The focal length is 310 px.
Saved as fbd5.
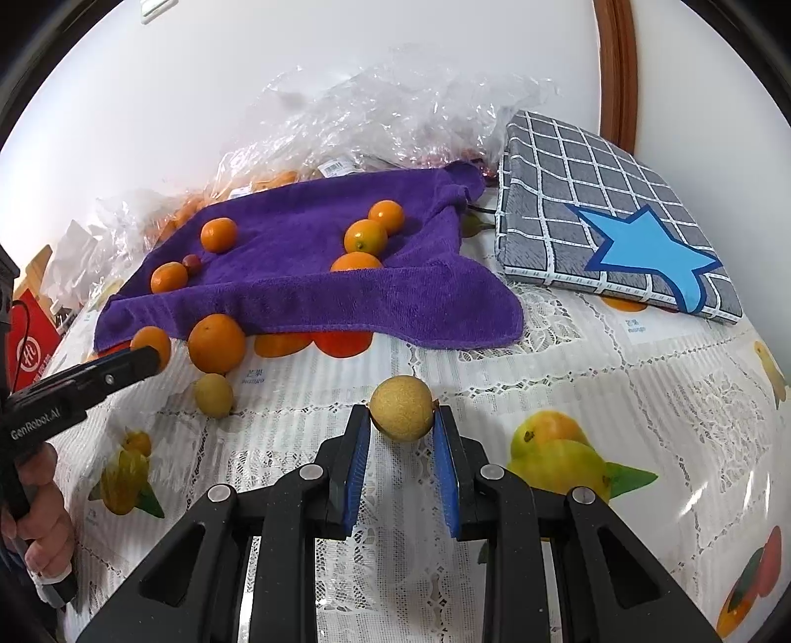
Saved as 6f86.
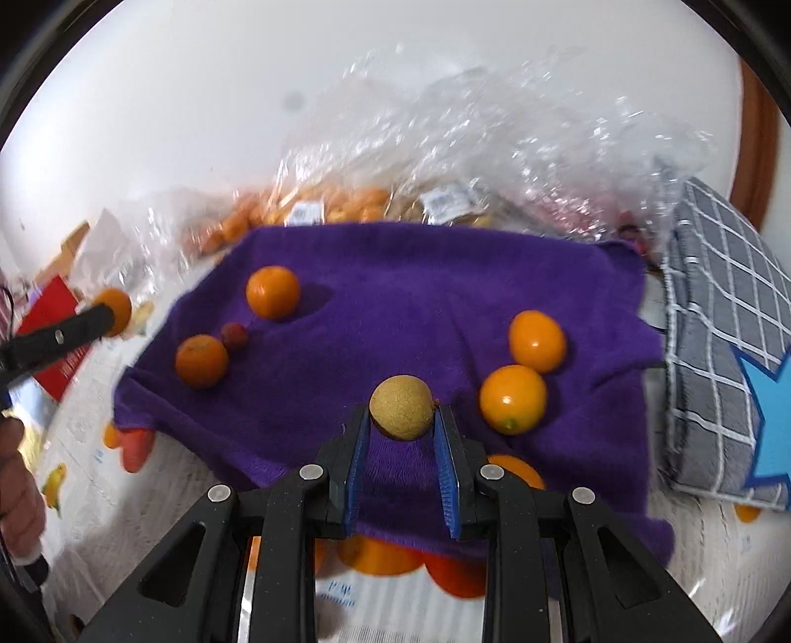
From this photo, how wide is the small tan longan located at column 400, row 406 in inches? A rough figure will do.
1 inch
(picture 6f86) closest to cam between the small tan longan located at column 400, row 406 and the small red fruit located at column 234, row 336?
the small tan longan
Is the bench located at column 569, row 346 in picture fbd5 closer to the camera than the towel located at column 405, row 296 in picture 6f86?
yes
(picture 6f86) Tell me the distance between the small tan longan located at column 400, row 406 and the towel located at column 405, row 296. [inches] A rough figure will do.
5 inches
